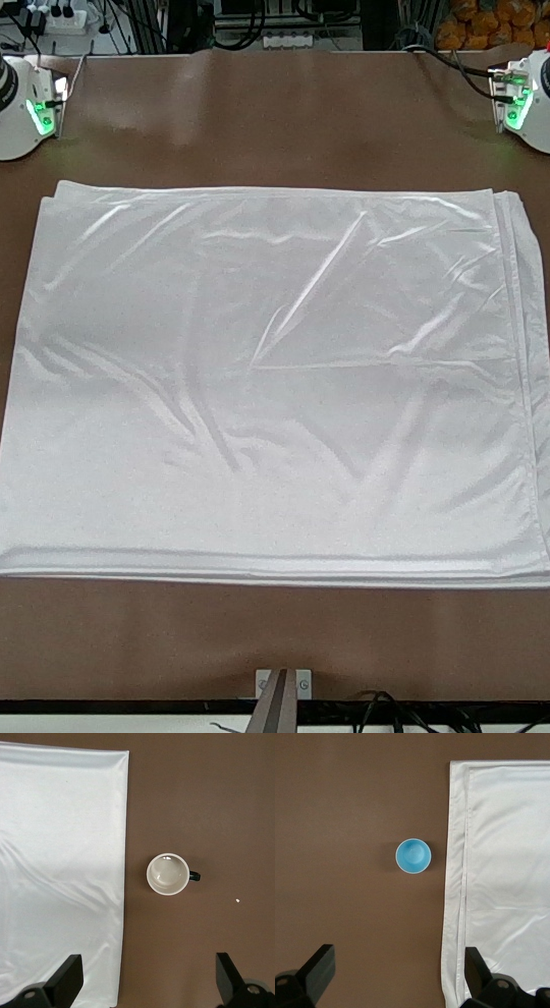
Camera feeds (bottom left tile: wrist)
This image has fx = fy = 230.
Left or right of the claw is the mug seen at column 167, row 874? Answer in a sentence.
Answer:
To reach the mug seen at column 167, row 874, the hand has to go right.
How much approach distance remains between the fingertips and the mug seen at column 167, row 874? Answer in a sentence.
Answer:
Looking down the gripper's axis, the fingertips are behind the mug seen at column 167, row 874 by 42.4 cm.
